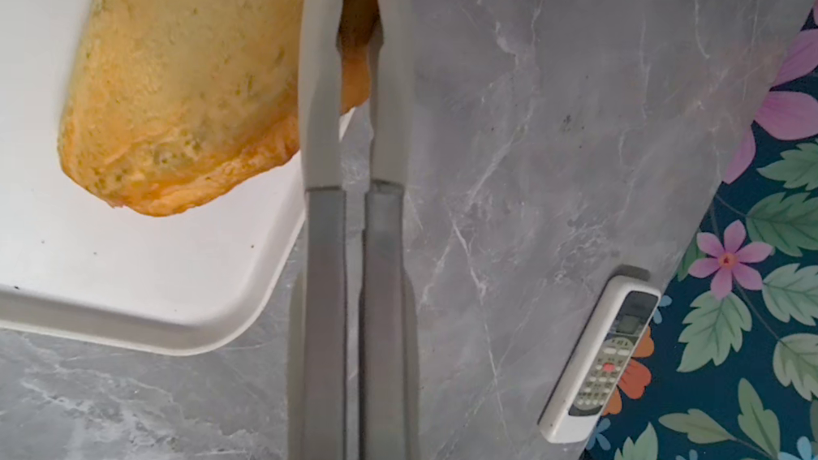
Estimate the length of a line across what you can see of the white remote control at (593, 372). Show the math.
Actual span ~ 13.1 cm
Edges: (559, 442), (638, 280)
Span in the image = sqrt((638 - 559)**2 + (442 - 280)**2) = 180 px
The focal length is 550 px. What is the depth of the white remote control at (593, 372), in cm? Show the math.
Depth = focal length * actual span / span in the image = 550 * 13.1 / 180 = 40.0 cm
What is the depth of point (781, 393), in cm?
43.6
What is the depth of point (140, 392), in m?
0.254
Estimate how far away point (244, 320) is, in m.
0.250
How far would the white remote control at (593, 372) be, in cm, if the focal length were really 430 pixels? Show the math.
Depth = focal length * actual span / span in the image = 430 * 13.1 / 180 = 31.3 cm
